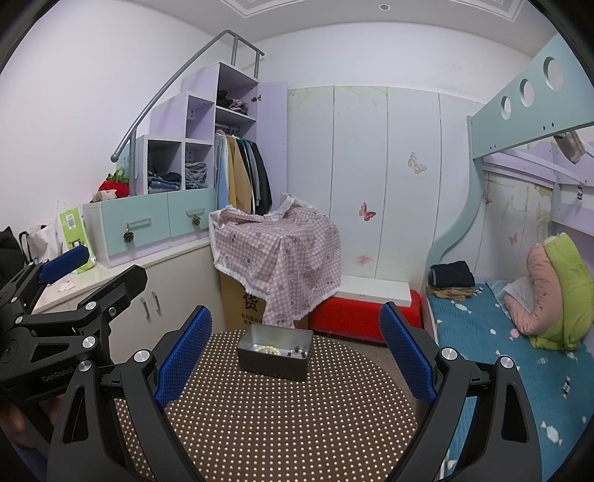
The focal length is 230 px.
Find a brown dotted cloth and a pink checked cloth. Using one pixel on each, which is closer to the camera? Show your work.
Brown dotted cloth: pixel (345, 424), depth ≈ 29.6 cm
Pink checked cloth: pixel (283, 255), depth ≈ 106.5 cm
Depths: 29.6 < 106.5
Closer to the camera: brown dotted cloth
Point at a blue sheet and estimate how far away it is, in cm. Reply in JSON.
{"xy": [475, 325], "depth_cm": 89.8}
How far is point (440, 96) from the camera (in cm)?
113.2
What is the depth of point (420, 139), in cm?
130.1
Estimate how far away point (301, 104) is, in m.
1.564
